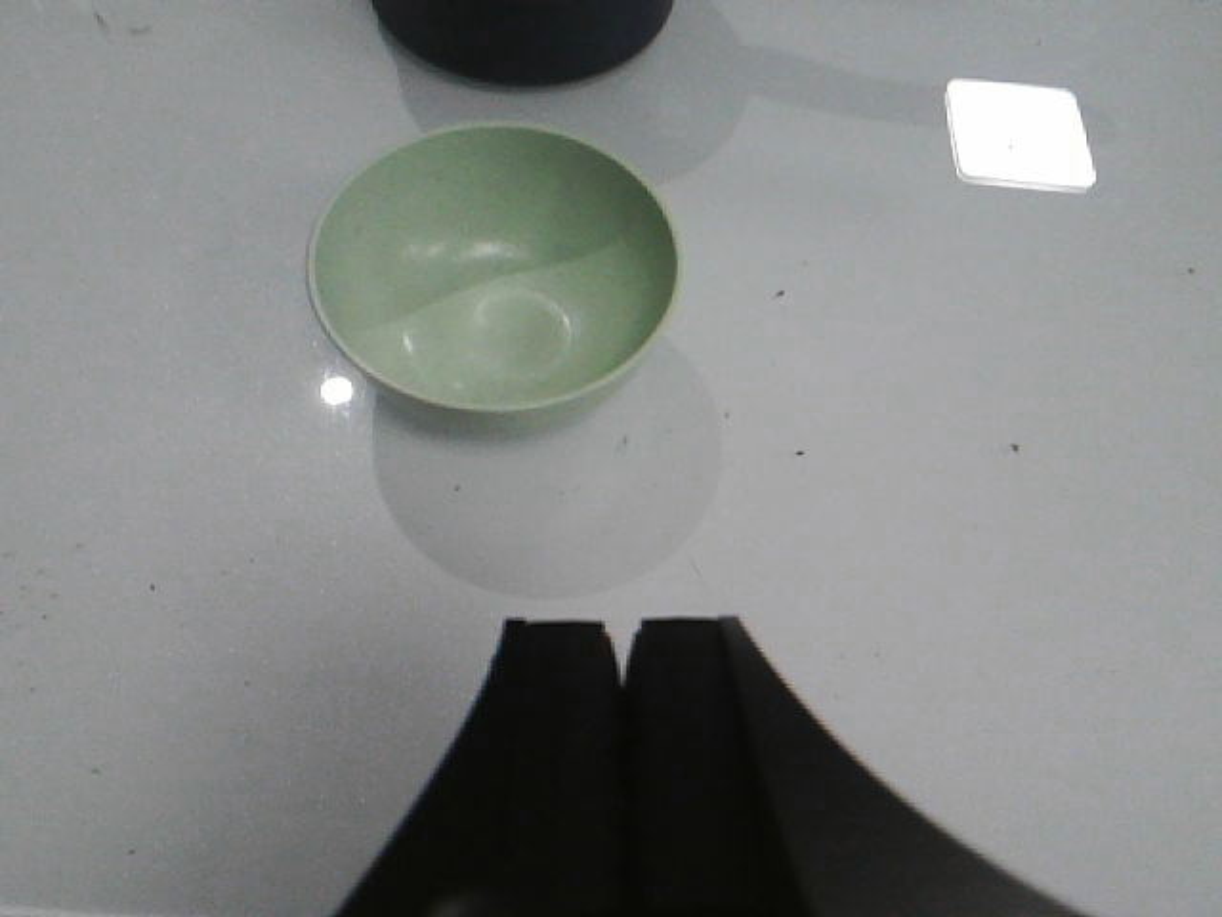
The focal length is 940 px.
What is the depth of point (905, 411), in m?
0.39
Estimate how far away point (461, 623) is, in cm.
33.2
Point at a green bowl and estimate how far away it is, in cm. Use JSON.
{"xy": [493, 266], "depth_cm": 41.6}
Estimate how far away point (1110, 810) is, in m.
0.31
